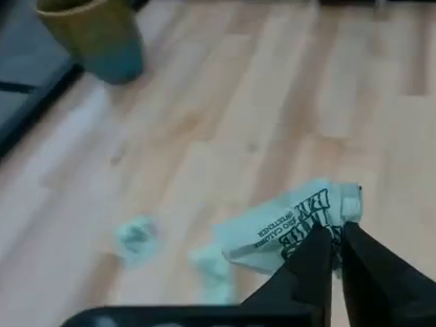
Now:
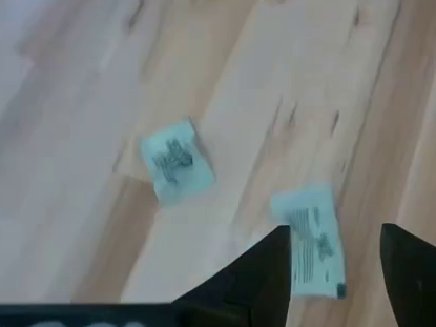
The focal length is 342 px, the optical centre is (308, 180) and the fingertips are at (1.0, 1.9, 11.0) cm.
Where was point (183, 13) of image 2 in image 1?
[148, 152]
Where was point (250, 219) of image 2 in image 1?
[179, 269]
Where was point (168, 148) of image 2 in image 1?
[131, 231]
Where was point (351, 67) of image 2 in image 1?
[246, 176]
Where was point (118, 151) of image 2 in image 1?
[97, 239]
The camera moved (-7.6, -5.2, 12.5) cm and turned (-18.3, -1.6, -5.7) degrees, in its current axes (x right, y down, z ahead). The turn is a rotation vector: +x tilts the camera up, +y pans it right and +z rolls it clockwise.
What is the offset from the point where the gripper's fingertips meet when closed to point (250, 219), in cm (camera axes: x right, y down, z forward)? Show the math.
Same point in image 1: (179, 269)
Lens distortion: small
Corrected for the turn = (179, 269) rotated by (18.3, 1.6, 5.7) degrees = (190, 145)
Shift in y = 145 - 219 = -74 px
Pixels from centre = 145 - 180 = -35 px
Depth = (focal length * move down - pixels from centre * move ahead) / shift = (342 * (-5.2) - (-35) * 12.5) / (-74) = (-1778.4 - (-437.5)) / (-74) = -1340.9 / (-74) = 18.1 cm
Right of the camera = (x - centre x) * depth / focal length = (250 - 308) * 18.1 / 342 = -3.1 cm
Down from the camera = (y - centre y) * depth / focal length = (219 - 180) * 18.1 / 342 = 2.1 cm
Offset = (right, down, depth) - fingertips = (-3.1, 2.1, 18.1) - (1.0, 1.9, 11.0) = (-4.1, 0.2, 7.1) cm
Between the fingers? no
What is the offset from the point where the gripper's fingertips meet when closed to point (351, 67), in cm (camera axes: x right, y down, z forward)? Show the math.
Same point in image 1: (246, 176)
Lens distortion: small
Corrected for the turn = (246, 176) rotated by (18.3, 1.6, 5.7) degrees = (259, 57)
Shift in x = 259 - 351 = -92 px
Pixels from centre = 259 - 308 = -49 px
Depth = (focal length * move right - pixels from centre * move ahead) / shift = (342 * (-7.6) - (-49) * 12.5) / (-92) = (-2599.2 - (-612.5)) / (-92) = -1986.7 / (-92) = 21.6 cm
Right of the camera = (x - centre x) * depth / focal length = (351 - 308) * 21.6 / 342 = 2.7 cm
Down from the camera = (y - centre y) * depth / focal length = (67 - 180) * 21.6 / 342 = -7.1 cm
Offset = (right, down, depth) - fingertips = (2.7, -7.1, 21.6) - (1.0, 1.9, 11.0) = (1.7, -9.0, 10.6) cm
Between the fingers? no
